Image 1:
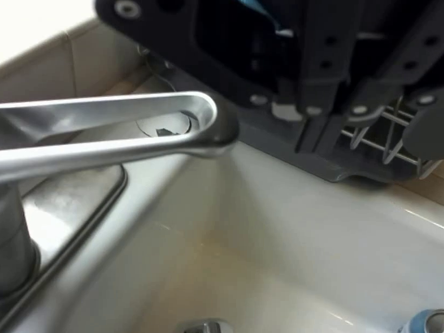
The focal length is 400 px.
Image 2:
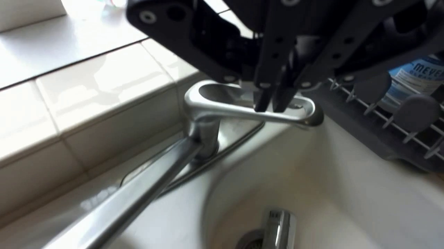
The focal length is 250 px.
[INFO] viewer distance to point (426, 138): 296 mm
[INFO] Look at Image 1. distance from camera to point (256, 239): 331 mm
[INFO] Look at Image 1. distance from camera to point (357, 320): 312 mm
